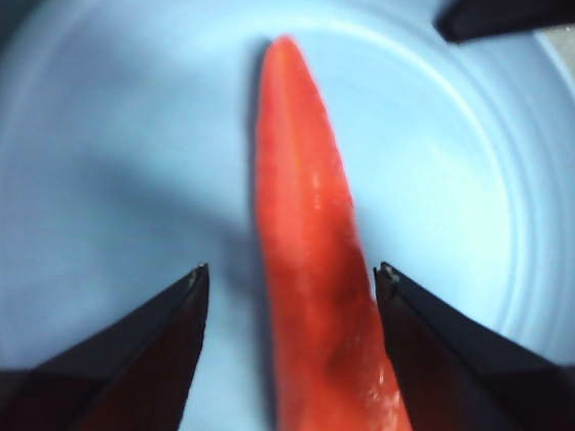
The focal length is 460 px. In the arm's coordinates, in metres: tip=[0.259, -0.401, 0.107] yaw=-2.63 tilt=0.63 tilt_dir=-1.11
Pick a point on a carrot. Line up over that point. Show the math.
Carrot: pixel (335, 382)
Where the gripper would land: (289, 288)
Gap right in the picture ≈ 0.015 m
Gap up in the picture ≈ -0.032 m
Picture right, in the arm's axes = (cos(yaw), sin(yaw)) = (cos(-2.63), sin(-2.63)) = (-0.872, -0.490)
Picture up, in the arm's axes = (-sin(yaw), cos(yaw)) = (0.490, -0.872)
Move = gap right × picture right + gap up × picture up = 0.015 × (-0.872, -0.490) + (-0.032) × (0.490, -0.872) = (-0.029, 0.021) m
New position = tip + move = (0.259, -0.401) + (-0.029, 0.021) = (0.230, -0.380) m
Distance to move = √((-0.029)² + 0.021²) = 0.036 m
Lined up already (within 0.02 m)? 0.036 ≥ 0.02, so no
